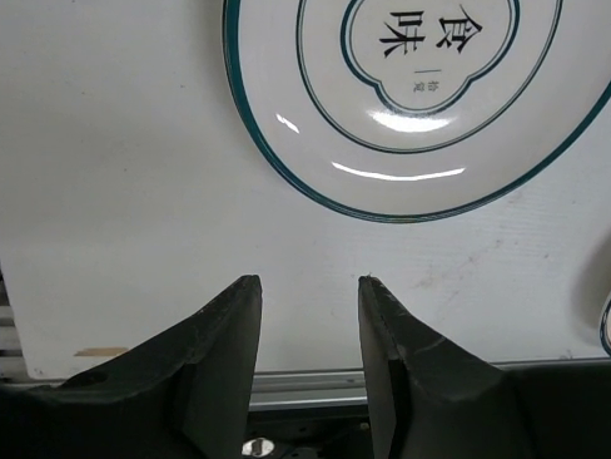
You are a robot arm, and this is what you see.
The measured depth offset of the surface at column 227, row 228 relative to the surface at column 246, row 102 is 0.065 meters.
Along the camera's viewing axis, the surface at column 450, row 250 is 0.305 meters out.
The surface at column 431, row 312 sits 0.342 meters from the camera.
